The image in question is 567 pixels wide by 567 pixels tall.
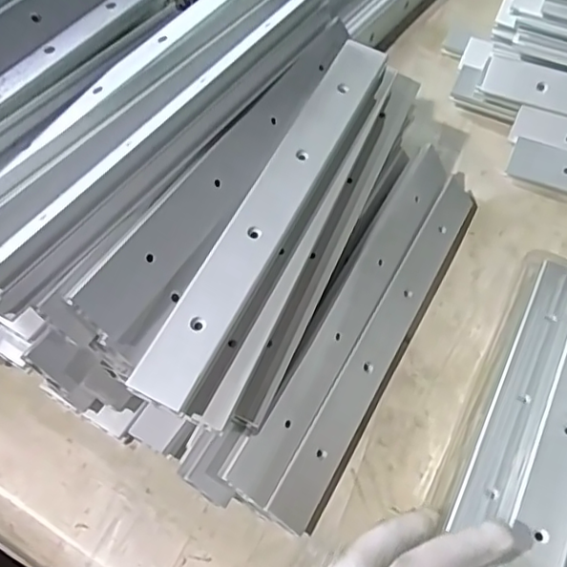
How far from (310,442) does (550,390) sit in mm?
138

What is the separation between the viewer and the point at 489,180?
1.494ft

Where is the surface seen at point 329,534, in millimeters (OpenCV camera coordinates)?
(25, 137, 330)

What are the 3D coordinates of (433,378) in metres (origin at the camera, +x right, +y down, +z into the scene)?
(0.094, 0.060, 0.378)

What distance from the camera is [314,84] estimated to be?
1.223 feet

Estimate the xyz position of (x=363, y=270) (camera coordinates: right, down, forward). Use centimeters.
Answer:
(4.9, -0.8, 36.9)

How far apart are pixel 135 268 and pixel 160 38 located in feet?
0.622

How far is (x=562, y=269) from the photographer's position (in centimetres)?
38.5

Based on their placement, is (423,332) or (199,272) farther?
(423,332)

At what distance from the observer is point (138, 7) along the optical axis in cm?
41.8

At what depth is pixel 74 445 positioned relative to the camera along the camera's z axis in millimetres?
351

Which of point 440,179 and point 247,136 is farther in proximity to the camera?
point 440,179

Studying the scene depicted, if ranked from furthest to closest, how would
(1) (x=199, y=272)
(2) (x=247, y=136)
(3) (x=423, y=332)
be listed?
(3) (x=423, y=332), (2) (x=247, y=136), (1) (x=199, y=272)

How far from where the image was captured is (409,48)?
52.1cm

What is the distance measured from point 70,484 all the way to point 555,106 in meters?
0.414

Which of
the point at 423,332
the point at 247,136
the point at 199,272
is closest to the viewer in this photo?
the point at 199,272

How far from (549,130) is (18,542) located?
0.444m

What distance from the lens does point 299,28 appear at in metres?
0.358

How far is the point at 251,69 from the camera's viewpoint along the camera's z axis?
1.113 feet

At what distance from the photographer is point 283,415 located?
320 mm

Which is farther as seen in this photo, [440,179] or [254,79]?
[440,179]

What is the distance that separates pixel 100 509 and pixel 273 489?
10.0cm

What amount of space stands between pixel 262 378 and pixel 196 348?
4.2cm
